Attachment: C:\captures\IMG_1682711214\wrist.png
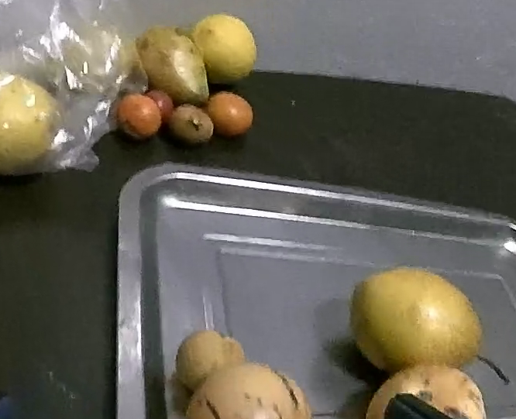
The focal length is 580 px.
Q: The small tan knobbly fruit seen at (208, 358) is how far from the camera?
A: roughly 22.5 cm
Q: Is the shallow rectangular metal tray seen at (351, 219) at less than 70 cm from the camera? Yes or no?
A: yes
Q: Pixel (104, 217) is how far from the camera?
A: roughly 31.1 cm
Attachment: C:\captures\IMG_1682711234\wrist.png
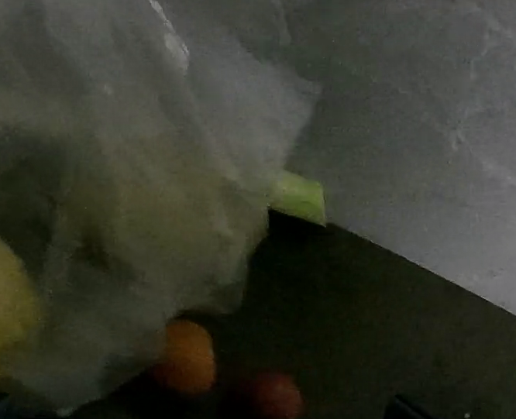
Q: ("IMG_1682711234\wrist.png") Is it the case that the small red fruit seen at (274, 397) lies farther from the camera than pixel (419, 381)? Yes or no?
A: no
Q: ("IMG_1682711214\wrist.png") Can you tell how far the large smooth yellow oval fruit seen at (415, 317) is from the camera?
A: roughly 24.9 cm
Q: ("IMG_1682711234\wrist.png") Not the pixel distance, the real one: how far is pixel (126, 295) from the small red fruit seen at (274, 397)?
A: roughly 7.5 cm
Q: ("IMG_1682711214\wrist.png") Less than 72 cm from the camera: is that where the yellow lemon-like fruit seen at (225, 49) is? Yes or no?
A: yes
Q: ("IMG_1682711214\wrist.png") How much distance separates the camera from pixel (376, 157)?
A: roughly 44.2 cm
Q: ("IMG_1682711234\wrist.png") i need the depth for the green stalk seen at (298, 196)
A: roughly 27.9 cm
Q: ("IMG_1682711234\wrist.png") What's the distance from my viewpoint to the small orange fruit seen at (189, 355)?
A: roughly 19.9 cm
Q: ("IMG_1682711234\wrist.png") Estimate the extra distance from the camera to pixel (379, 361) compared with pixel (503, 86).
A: roughly 4.2 cm
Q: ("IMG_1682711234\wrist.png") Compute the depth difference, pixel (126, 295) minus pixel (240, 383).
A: roughly -5.6 cm
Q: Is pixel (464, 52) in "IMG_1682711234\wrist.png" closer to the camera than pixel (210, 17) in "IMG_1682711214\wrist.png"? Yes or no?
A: yes
